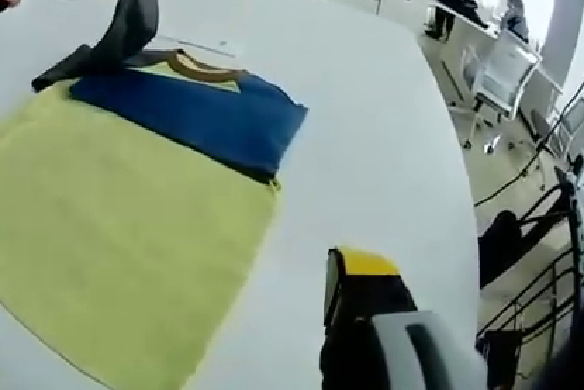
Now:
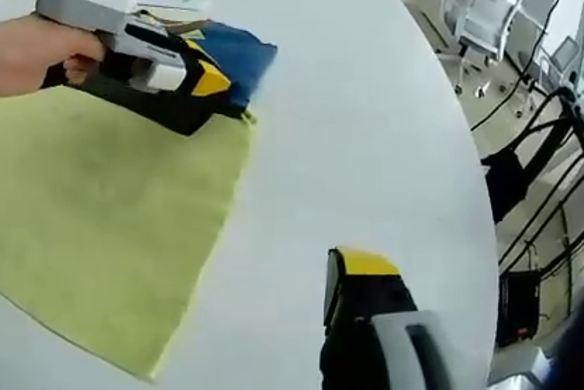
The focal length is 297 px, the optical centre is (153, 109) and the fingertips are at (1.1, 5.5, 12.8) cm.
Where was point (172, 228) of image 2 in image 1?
[194, 284]
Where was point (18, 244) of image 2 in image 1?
[43, 276]
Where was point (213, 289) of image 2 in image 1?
[226, 343]
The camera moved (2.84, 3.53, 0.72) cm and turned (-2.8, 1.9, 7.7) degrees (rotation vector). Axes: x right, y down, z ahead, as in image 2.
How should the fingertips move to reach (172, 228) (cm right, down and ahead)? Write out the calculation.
Match in image 1: (194, 284)
Lens distortion: too large to triangulate
Depth by eye ≈ 20.4 cm
Right of the camera ≈ 1.4 cm
Down from the camera ≈ 8.7 cm
Offset = (right, down, depth) - fingertips = (1.4, 8.7, 20.4) - (1.1, 5.5, 12.8) = (0.3, 3.2, 7.6) cm
Between the fingers? no
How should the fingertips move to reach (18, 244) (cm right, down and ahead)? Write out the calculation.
Match in image 1: (43, 276)
Lens distortion: too large to triangulate
Depth by eye ≈ 20.1 cm
Right of the camera ≈ -10.7 cm
Down from the camera ≈ 10.7 cm
Offset = (right, down, depth) - fingertips = (-10.7, 10.7, 20.1) - (1.1, 5.5, 12.8) = (-11.8, 5.2, 7.3) cm
Between the fingers? no
